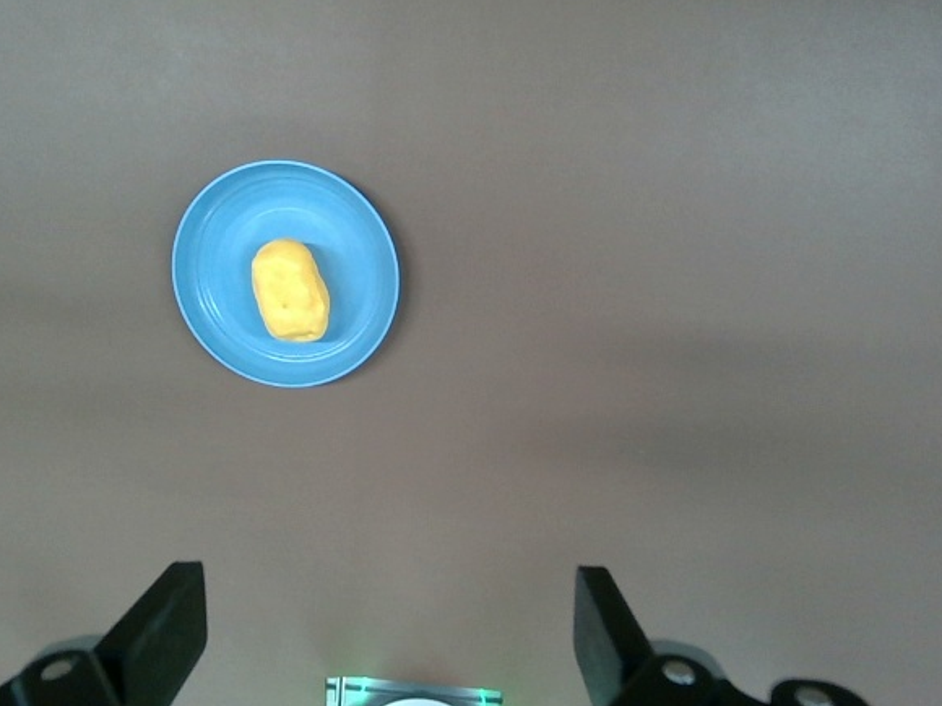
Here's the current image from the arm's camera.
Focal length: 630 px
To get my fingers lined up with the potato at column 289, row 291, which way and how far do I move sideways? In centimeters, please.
Roughly 10.8 centimeters to the left.
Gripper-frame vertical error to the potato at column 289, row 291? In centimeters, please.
It's 6.8 centimeters up in the gripper's frame.
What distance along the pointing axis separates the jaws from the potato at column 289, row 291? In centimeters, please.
36.9 centimeters in the pointing direction.
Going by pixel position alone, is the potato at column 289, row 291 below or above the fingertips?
The potato at column 289, row 291 appears above the fingertips in the picture.
